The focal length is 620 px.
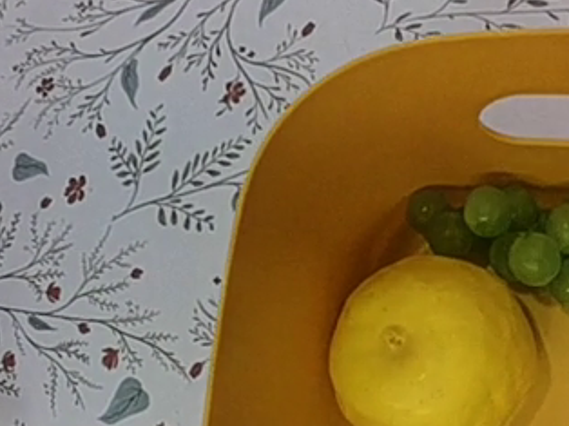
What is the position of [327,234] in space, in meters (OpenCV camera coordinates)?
(0.015, 0.008, 0.216)

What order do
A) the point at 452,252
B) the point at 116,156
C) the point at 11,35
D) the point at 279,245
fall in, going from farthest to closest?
the point at 11,35
the point at 116,156
the point at 452,252
the point at 279,245

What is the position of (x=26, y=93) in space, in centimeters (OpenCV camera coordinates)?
(-16.8, -8.1, 37.8)

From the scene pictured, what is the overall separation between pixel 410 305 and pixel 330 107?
0.067 meters

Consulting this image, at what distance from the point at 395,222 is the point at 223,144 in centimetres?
10.4

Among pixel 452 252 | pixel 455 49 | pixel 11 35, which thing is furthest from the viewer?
pixel 11 35

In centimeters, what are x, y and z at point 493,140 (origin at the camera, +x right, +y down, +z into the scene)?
(7.1, -2.6, 20.2)

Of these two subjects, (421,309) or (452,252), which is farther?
(452,252)

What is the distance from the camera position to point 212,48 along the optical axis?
0.331 meters

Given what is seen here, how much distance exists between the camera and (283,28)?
31.8 centimetres

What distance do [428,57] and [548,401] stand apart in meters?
0.151

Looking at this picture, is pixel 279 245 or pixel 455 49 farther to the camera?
pixel 279 245

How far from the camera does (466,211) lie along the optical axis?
22.1 centimetres

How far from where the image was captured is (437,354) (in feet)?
0.595

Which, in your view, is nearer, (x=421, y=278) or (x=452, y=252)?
(x=421, y=278)

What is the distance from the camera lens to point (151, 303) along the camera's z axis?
1.010ft

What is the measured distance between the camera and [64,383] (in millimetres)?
316

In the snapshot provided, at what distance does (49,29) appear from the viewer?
38.5cm

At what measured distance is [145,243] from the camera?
0.317 m

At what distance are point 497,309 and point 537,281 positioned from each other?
0.023 m

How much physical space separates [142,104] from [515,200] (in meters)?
0.211

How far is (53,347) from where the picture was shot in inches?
12.78

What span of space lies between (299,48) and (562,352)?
0.193 meters
